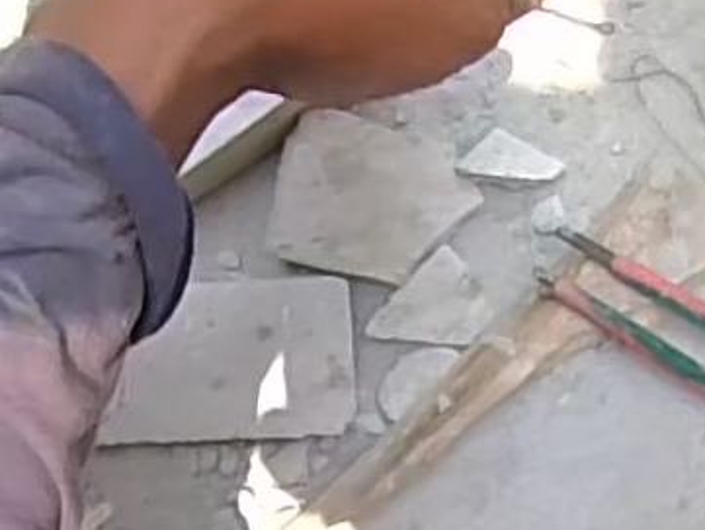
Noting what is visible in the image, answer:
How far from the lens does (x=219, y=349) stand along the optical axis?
21.91 inches

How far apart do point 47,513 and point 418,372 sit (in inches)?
13.85

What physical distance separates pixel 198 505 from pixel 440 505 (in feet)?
0.396

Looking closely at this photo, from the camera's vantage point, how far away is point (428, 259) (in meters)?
0.573

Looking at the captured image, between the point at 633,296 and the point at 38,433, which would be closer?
the point at 38,433

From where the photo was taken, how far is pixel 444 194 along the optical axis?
1.861ft

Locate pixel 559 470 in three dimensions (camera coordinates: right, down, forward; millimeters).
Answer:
(105, 104, 586)

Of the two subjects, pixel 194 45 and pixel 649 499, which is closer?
pixel 194 45

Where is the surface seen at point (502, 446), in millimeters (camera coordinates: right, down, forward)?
(76, 91, 582)

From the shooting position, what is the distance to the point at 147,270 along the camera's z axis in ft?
0.825

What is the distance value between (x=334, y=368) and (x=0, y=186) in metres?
0.341

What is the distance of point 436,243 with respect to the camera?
0.564 meters

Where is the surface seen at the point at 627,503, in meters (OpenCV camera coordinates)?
(0.141, 0.122, 0.588)

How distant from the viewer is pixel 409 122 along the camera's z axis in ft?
1.921

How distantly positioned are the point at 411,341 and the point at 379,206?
6.8cm

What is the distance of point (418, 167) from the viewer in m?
0.567

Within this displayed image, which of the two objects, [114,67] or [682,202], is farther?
[682,202]

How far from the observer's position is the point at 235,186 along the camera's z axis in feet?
1.899

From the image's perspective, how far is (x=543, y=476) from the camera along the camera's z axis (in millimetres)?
585

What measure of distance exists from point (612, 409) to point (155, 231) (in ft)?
1.284

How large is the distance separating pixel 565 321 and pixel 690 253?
71mm
